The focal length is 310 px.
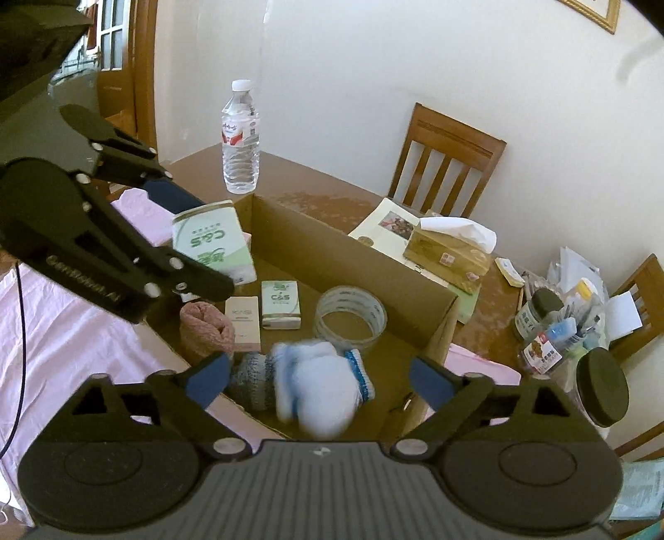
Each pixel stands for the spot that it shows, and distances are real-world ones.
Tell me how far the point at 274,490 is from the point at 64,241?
0.329 ft

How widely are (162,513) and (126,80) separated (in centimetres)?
233.1

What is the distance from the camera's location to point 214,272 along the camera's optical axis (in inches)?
6.04

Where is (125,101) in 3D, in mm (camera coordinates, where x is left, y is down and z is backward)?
(1352, -1264, -1521)

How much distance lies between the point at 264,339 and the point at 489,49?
1172 millimetres

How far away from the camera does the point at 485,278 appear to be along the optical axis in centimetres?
51.1

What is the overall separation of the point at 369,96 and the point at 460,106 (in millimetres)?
361

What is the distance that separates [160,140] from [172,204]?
6.979ft

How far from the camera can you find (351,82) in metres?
1.06

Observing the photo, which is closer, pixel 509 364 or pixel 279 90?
pixel 509 364

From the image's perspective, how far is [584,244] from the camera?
920 millimetres

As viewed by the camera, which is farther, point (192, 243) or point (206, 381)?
point (192, 243)

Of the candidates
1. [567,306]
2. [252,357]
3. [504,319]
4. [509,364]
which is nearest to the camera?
[252,357]

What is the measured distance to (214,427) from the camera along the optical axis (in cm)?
6.3

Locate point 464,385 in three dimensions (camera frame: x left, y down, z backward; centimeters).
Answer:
(-4.7, 3.3, -9.0)

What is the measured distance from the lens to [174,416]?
6.4cm

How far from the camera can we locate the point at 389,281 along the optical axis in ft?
1.11

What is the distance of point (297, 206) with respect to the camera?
0.56 metres

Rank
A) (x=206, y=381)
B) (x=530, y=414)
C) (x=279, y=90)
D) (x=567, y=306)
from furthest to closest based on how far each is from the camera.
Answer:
(x=279, y=90)
(x=567, y=306)
(x=206, y=381)
(x=530, y=414)

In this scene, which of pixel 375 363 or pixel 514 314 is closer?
pixel 375 363

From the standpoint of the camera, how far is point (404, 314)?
0.35m

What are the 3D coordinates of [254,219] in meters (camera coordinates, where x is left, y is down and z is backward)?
(0.089, -0.086, -0.395)

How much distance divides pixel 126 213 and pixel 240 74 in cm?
121.2
